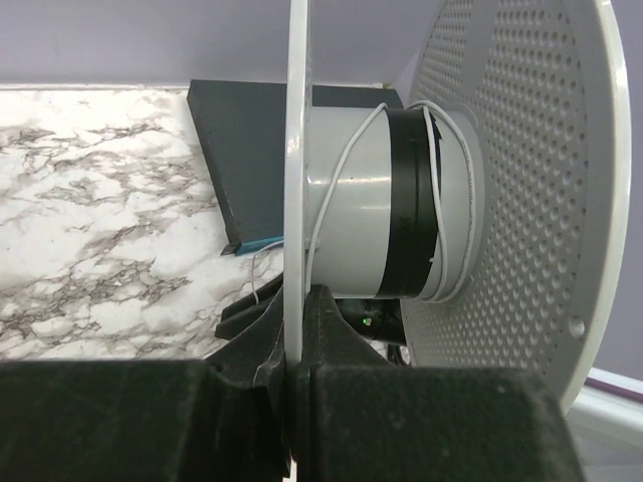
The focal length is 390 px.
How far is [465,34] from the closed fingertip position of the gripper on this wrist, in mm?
119

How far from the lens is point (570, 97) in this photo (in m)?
0.095

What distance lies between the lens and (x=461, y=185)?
0.443 feet

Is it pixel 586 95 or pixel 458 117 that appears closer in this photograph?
pixel 586 95

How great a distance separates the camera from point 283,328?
0.307 ft

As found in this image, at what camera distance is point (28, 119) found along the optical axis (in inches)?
20.87

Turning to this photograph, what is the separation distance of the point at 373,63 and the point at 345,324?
829 mm

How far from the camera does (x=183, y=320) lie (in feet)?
1.712

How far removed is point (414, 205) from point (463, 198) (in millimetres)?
17

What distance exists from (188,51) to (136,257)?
1.091 feet

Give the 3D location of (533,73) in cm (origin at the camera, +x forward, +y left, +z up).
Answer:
(11.1, -6.0, 4.9)

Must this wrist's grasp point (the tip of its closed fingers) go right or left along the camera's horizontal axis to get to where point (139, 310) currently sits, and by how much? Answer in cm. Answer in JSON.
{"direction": "left", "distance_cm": 23.1}

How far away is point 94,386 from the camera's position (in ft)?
0.107

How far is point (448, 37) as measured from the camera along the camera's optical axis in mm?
170

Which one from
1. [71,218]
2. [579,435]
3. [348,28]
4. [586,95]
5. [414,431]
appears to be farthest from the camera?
[348,28]

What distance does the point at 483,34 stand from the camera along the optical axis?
14.0 cm

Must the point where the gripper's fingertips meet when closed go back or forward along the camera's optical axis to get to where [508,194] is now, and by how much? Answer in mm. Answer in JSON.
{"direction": "back", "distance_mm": 28}

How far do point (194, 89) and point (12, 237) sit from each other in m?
0.329

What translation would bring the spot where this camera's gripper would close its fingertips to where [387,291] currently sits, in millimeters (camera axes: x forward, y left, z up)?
(4, -31, 1)

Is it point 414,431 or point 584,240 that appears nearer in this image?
point 414,431

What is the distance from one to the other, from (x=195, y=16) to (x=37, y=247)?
37.8 cm

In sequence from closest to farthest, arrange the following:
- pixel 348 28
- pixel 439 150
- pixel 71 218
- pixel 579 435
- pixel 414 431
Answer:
pixel 414 431 → pixel 439 150 → pixel 579 435 → pixel 71 218 → pixel 348 28

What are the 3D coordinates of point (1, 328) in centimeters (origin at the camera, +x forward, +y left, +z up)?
(43.2, 35.9, -9.2)

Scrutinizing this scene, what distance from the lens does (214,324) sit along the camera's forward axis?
538mm

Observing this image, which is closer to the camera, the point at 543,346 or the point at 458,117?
the point at 543,346

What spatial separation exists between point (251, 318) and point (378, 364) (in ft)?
1.001

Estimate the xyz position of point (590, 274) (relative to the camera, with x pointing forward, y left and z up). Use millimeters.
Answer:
(88, -60, -6)
